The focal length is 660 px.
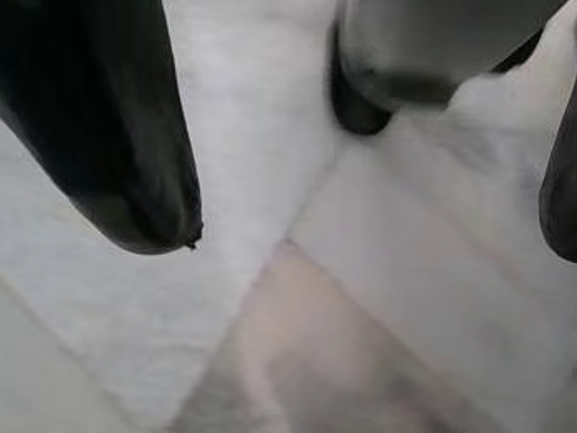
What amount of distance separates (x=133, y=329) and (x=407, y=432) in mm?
274

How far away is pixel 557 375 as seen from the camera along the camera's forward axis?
0.597 metres

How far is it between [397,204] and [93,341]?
30.8 cm

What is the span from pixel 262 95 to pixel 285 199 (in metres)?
0.096

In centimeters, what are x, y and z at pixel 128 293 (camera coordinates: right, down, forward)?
(-14.7, 7.2, 62.2)

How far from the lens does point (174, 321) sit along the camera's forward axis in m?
0.618

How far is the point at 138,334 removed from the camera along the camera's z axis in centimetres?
61.9

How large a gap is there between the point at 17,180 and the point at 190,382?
0.791ft

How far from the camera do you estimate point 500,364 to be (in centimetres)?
59.9

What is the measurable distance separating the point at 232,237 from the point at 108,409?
197mm

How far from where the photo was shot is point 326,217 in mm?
615

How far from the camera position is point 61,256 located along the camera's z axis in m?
0.627

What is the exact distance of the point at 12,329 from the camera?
0.624 meters

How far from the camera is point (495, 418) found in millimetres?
596

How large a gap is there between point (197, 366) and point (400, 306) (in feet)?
0.647

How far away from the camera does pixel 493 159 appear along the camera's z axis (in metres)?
0.610

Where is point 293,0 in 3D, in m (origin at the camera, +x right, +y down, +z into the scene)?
(0.006, -0.194, 0.626)

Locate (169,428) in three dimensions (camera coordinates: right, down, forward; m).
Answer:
(-0.111, 0.198, 0.611)
